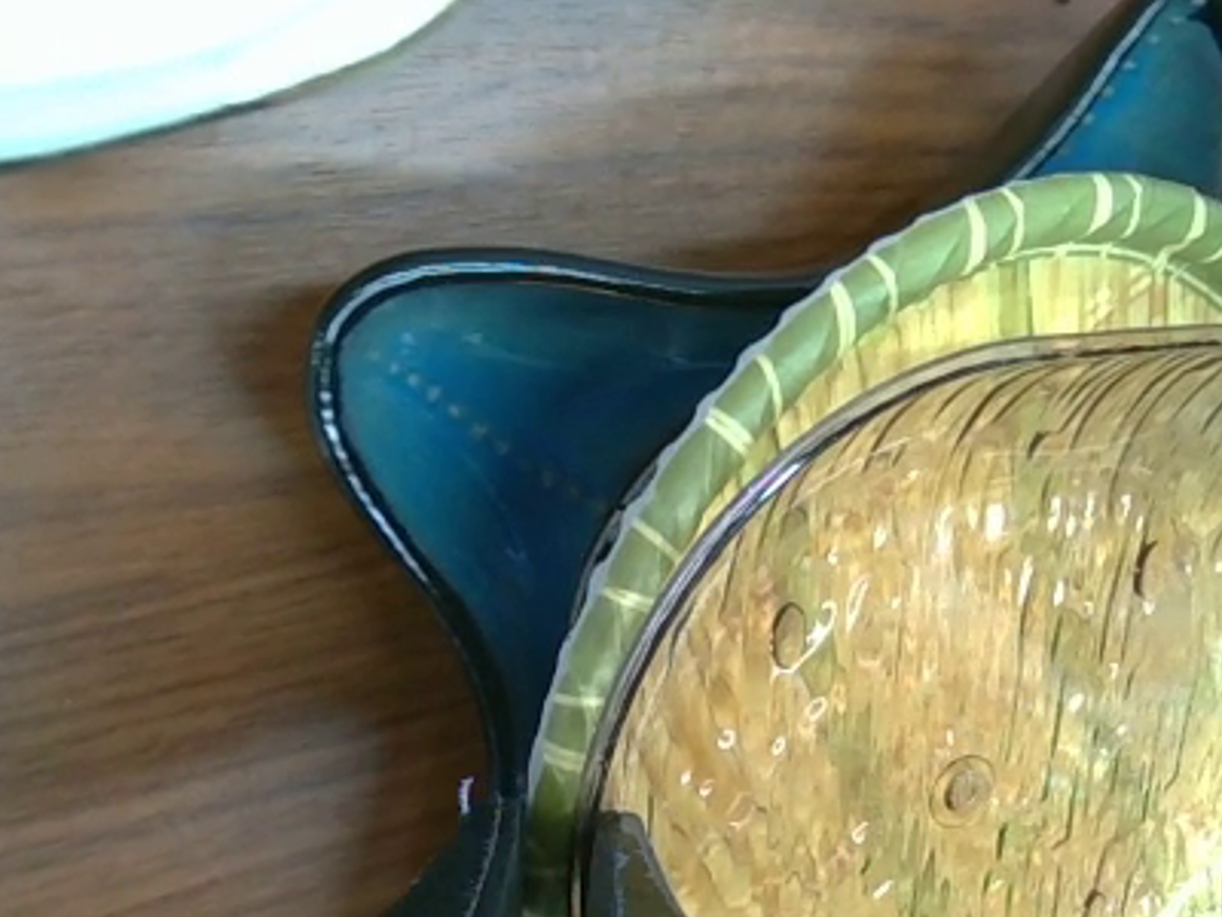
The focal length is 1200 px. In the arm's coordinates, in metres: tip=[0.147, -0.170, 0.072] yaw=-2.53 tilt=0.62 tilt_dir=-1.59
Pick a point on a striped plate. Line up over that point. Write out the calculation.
Striped plate: pixel (682, 475)
Spot straight below the gripper: (558, 833)
Offset right in the picture ≈ 0.015 m
Offset up in the picture ≈ 0.044 m
Picture right, in the arm's axes = (cos(yaw), sin(yaw)) = (cos(-2.53), sin(-2.53)) = (-0.819, -0.574)
Picture up, in the arm's axes = (-sin(yaw), cos(yaw)) = (0.574, -0.819)
Move = offset right × picture right + offset up × picture up = 0.015 × (-0.819, -0.574) + 0.044 × (0.574, -0.819) = (0.013, -0.045) m
Goal = tip + move = (0.147, -0.170) + (0.013, -0.045) = (0.160, -0.215) m
Distance to move = √(0.013² + (-0.045)²) = 0.047 m
Lined up to begin with (within 0.02 m)? 0.047 ≥ 0.02, so no
